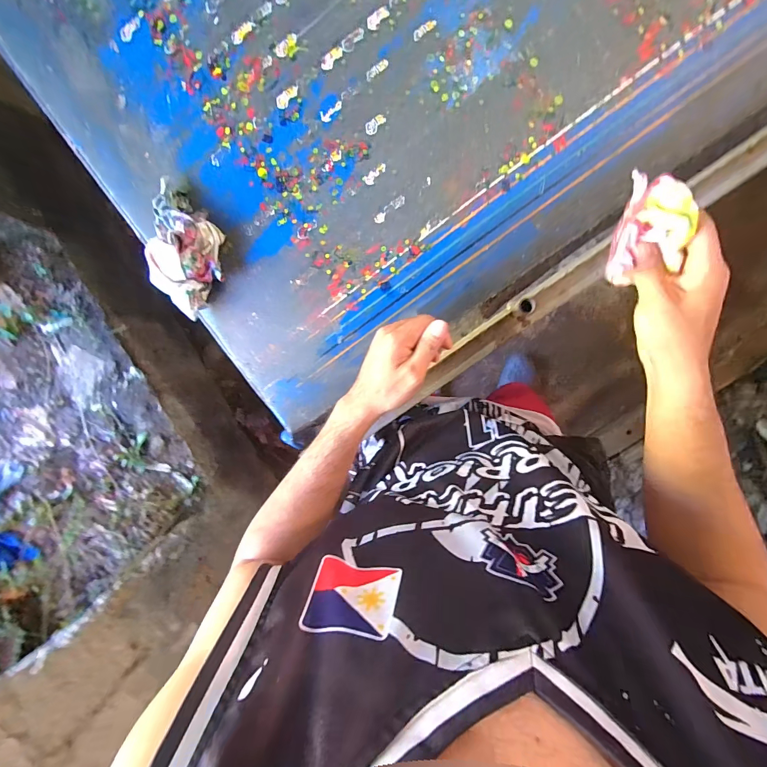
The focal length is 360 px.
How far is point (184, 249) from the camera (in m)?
0.48
